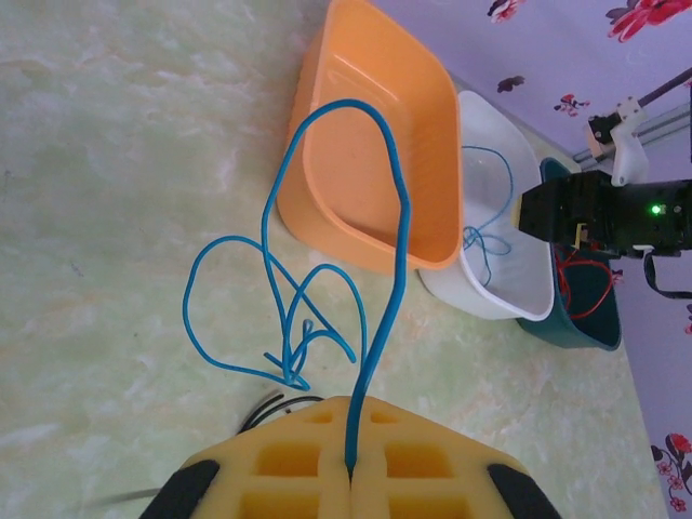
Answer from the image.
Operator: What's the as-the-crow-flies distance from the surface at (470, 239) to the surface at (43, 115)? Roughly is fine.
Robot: It's about 0.41 metres.
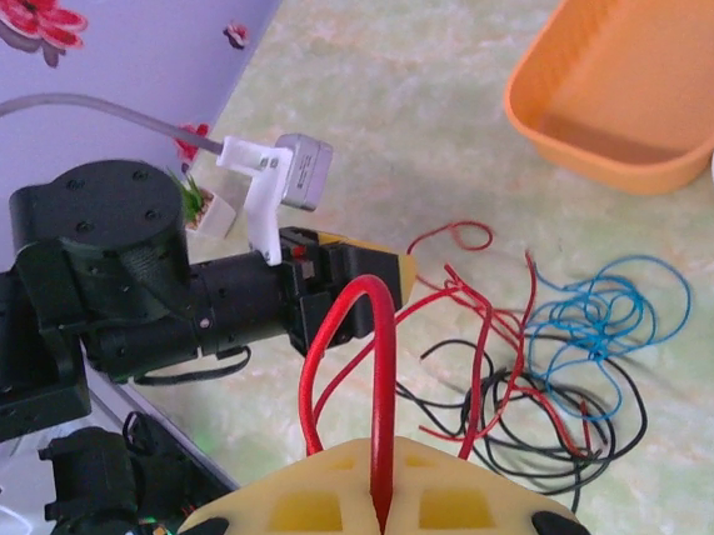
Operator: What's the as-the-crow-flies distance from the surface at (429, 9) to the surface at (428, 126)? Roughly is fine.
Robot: It's about 0.16 metres.
